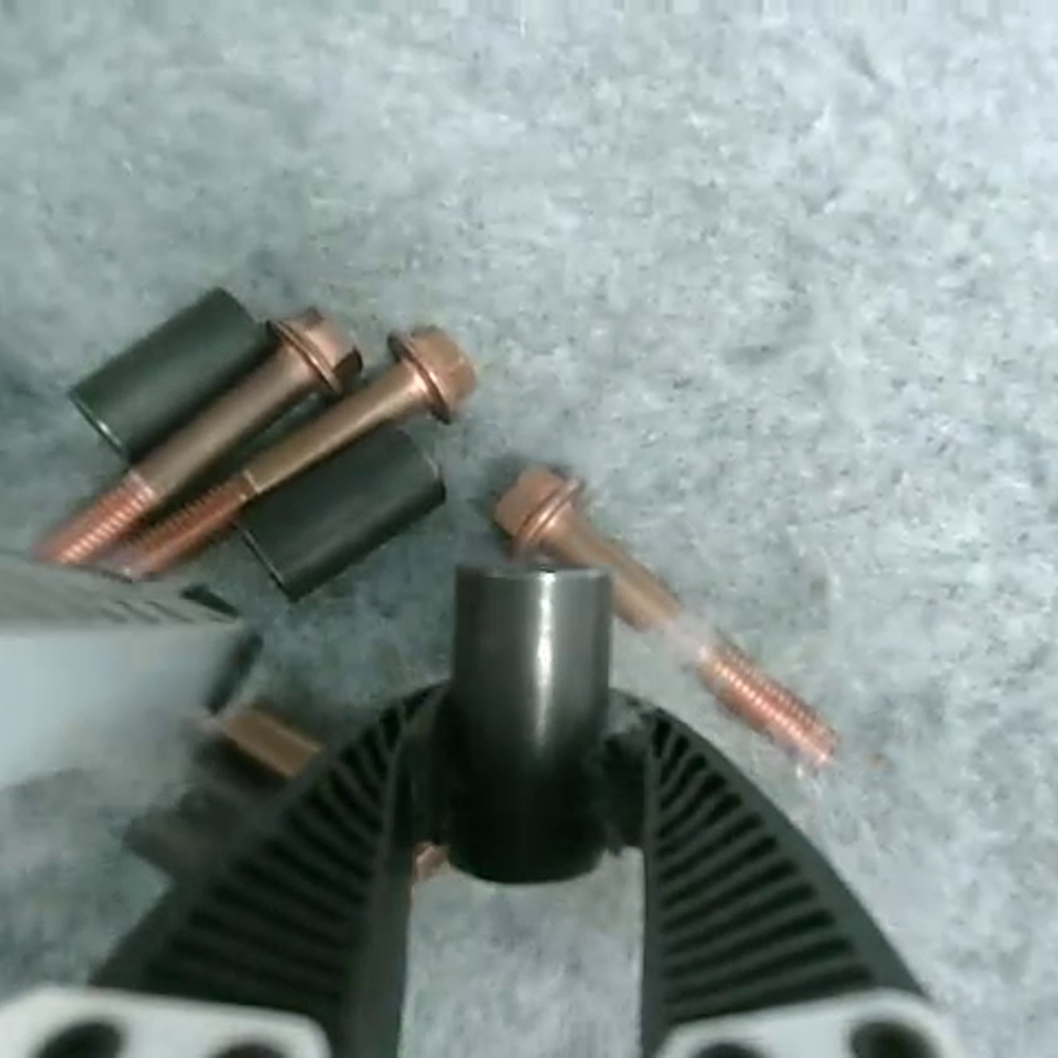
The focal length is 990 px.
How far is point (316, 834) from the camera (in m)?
0.10
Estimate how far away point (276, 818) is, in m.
0.10
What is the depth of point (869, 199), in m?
0.22
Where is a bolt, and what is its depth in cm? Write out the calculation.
Pixel: (538, 512)
Edges: (514, 484), (782, 746)
Apparent span = sqrt((782 - 514)^2 + (746 - 484)^2) = 375 px
Actual span: about 6.4 cm
Distance = focal length * actual span / apparent span = 990 * 6.4 / 375 = 16.9 cm
